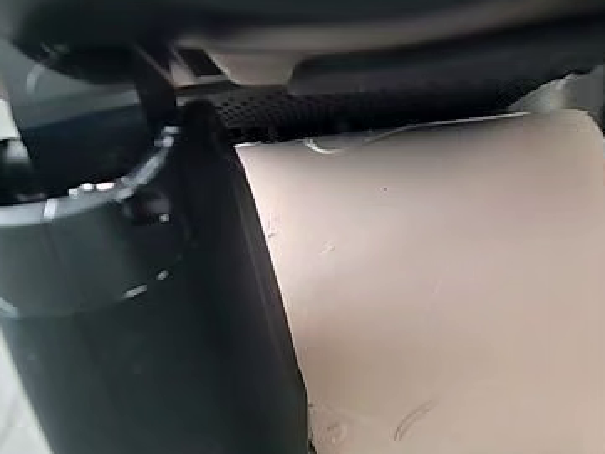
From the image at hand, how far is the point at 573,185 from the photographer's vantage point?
89 mm

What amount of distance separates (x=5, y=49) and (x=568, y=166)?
0.283 feet

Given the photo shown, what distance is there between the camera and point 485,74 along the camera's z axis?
57 mm

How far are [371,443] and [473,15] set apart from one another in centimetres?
6.9

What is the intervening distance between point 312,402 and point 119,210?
51 millimetres

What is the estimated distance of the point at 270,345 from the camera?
64mm

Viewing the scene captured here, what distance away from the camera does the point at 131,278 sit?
5.0 centimetres

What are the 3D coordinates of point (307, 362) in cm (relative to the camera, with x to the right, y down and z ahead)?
(0.1, 2.3, 8.4)

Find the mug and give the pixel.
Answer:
(441, 290)

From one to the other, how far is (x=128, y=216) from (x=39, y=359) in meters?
0.02

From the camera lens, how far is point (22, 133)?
51mm

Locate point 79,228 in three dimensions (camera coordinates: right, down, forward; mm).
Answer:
(-21, 0, 48)

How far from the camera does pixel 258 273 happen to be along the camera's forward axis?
62mm

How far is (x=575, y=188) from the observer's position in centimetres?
8.9

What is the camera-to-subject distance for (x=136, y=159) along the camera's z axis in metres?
0.05
